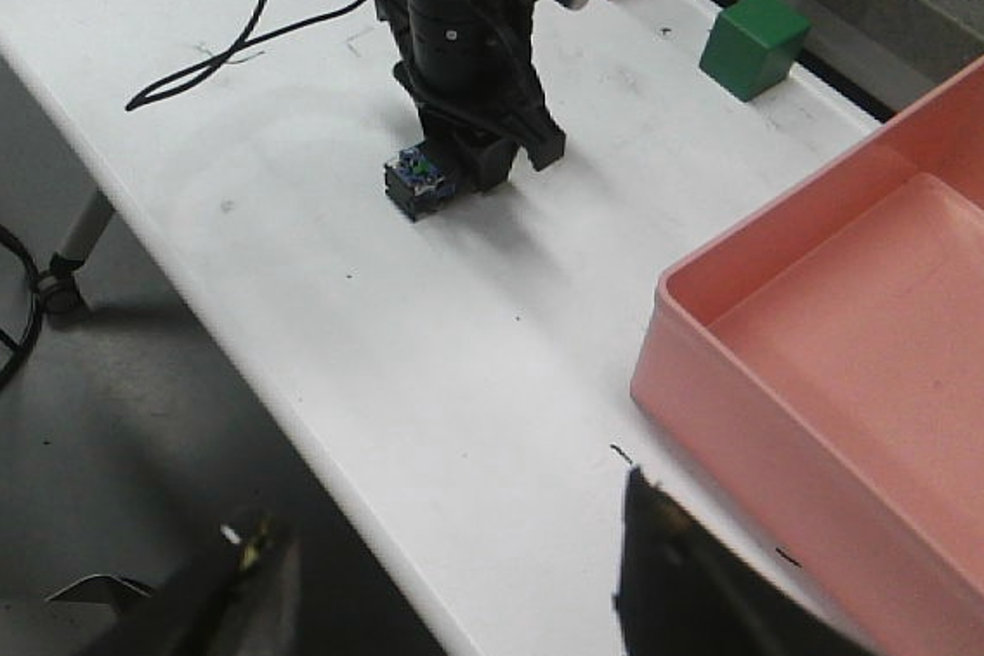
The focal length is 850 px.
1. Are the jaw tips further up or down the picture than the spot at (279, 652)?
up
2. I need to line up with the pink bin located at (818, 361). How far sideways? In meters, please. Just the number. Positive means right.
+0.216
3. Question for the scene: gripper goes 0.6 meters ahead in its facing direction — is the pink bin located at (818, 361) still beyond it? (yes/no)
no
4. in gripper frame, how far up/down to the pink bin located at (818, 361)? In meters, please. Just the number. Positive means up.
-0.123
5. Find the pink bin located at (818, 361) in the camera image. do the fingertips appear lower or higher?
lower
